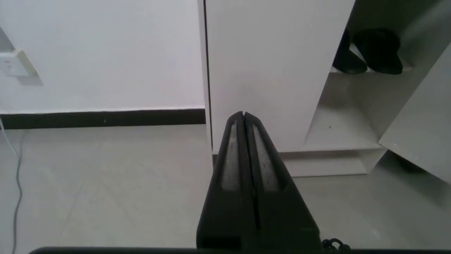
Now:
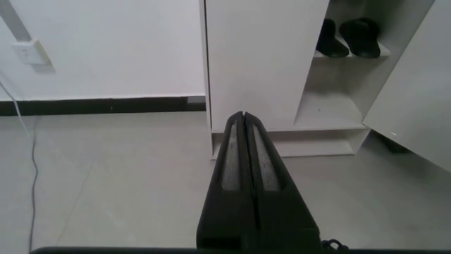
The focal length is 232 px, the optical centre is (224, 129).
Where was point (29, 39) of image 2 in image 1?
[13, 49]
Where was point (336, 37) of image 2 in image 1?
[351, 49]
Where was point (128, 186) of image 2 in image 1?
[121, 211]
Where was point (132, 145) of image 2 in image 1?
[127, 163]
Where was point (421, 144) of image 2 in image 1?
[448, 170]
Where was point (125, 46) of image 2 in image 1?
[118, 56]
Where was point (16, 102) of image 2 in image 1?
[0, 116]
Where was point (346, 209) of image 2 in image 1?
[361, 238]
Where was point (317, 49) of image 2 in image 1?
[334, 64]
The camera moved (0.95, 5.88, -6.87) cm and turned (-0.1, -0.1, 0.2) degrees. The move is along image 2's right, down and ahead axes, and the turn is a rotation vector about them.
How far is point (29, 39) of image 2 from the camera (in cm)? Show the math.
In image 1: (13, 49)
Lens distortion: small
Corrected for the turn = (13, 49) rotated by (0.1, 0.1, -0.2) degrees = (13, 49)
Shift in x = 13 - 29 = -16 px
Pixels from centre = 13 - 224 = -211 px
Depth = (focal length × move right - pixels from centre × move ahead) / shift = (232 × 0.95 - (-211) × (-6.87)) / (-16) = (220.4 - 1449.57) / (-16) = -1229.17 / (-16) = 76.8 cm
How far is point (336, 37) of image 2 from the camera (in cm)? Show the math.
In image 1: (351, 49)
Lens distortion: small
Corrected for the turn = (351, 49) rotated by (0.1, 0.1, -0.2) degrees = (351, 48)
Shift in x = 351 - 336 = 15 px
Pixels from centre = 351 - 224 = 127 px
Depth = (focal length × move right - pixels from centre × move ahead) / shift = (232 × 0.95 - 127 × (-6.87)) / 15 = (220.4 - (-872.49)) / 15 = 1092.89 / 15 = 72.9 cm
